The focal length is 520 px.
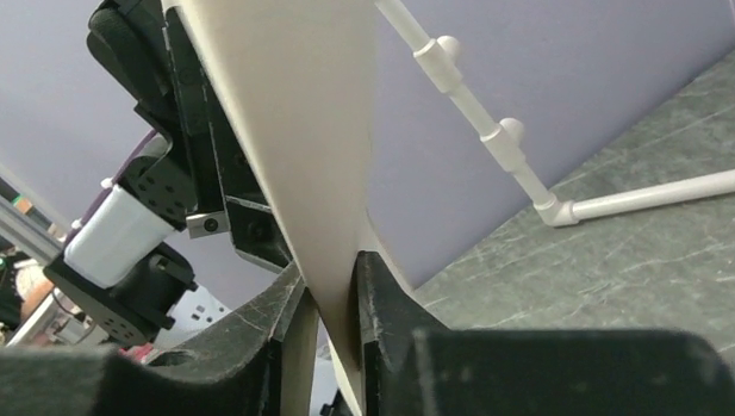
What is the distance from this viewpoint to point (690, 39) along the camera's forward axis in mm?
801

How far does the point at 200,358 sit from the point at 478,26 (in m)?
0.74

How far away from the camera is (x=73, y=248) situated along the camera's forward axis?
1.482 feet

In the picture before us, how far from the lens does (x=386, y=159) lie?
2.604 feet

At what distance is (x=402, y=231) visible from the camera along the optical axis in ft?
2.78

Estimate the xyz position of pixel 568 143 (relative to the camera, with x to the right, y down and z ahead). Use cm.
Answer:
(32.4, -10.4, 83.4)

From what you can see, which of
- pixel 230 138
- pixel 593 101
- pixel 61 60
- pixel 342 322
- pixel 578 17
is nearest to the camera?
pixel 342 322

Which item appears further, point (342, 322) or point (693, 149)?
point (693, 149)

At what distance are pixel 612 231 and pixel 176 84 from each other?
62.1cm

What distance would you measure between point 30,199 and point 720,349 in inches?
36.00

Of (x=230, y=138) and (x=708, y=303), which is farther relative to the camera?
(x=708, y=303)

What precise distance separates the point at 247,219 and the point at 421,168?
0.61 metres

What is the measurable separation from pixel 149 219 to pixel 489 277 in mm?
529

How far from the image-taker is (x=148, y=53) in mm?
270

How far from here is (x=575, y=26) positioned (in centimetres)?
76.2

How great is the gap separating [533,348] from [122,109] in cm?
81.9

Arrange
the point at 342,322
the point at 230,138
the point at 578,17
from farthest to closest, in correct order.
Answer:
the point at 578,17, the point at 230,138, the point at 342,322

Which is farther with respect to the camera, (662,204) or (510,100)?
(510,100)

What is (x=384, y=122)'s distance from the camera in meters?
0.77

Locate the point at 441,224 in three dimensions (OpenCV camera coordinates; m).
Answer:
(0.121, 0.027, 0.854)

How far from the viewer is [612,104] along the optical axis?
820mm

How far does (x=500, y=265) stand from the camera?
78.1 centimetres

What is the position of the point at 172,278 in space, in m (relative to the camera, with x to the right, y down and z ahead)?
(-0.205, 0.073, 0.539)
